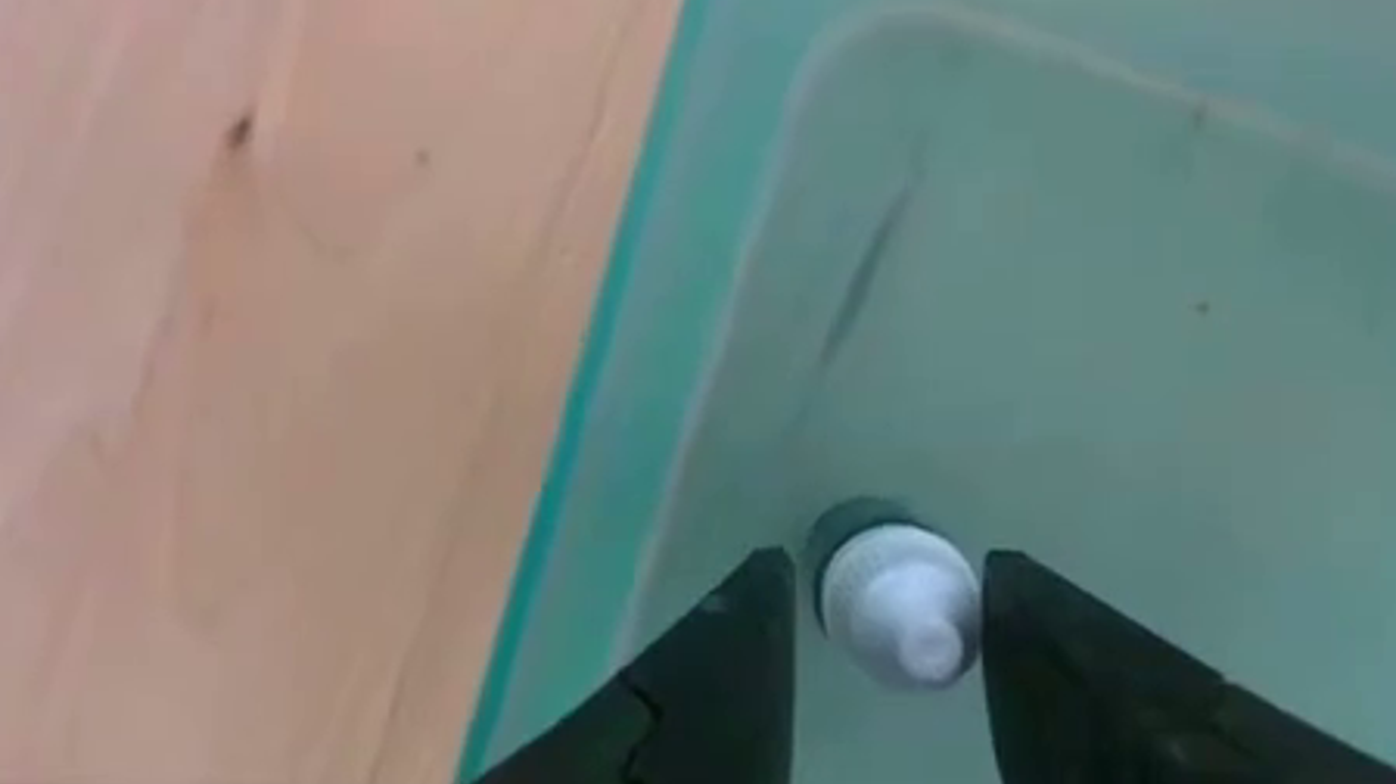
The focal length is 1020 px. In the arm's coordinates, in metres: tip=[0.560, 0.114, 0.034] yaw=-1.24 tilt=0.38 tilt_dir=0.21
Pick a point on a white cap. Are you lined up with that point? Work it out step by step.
White cap: at (893, 608)
Spot straight below the gripper: (875, 628)
Gap right in the picture: about 0.001 m
Gap up in the picture: about 0.003 m
Picture right, in the arm's axes = (cos(yaw), sin(yaw)) = (cos(-1.24), sin(-1.24)) = (0.325, -0.946)
Picture up, in the arm's axes = (-sin(yaw), cos(yaw)) = (0.946, 0.325)
Move = gap right * picture right + gap up * picture up = 0.001 * (0.325, -0.946) + 0.003 * (0.946, 0.325) = (0.003, 0.000) m
Goal = tip + move = (0.560, 0.114) + (0.003, 0.000) = (0.563, 0.114) m
Distance to move = sqrt(0.003^2 + 0.000^2) = 0.003 m
Lined up (within 0.02 m)? 0.003 < 0.02, so yes
